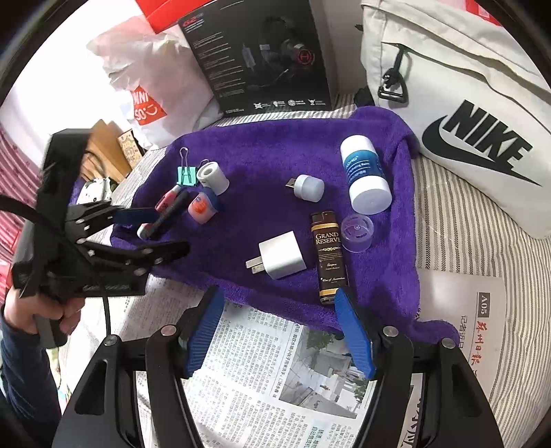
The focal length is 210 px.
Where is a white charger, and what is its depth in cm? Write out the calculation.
Position in the image: (280, 258)
Endpoints: (266, 240), (280, 278)
Span in the image = √((280 - 266)² + (278 - 240)²) = 40 px
Physical span ≈ 3.1 cm
Distance from the camera = focal length · physical span / span in the image = 210 · 3.1 / 40 = 16.3 cm
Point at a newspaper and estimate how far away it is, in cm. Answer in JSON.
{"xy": [274, 382], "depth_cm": 13.3}
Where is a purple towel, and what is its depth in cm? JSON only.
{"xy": [259, 156], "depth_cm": 25.9}
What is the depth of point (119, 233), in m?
0.23
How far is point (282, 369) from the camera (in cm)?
13.8
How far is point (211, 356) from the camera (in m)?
0.15
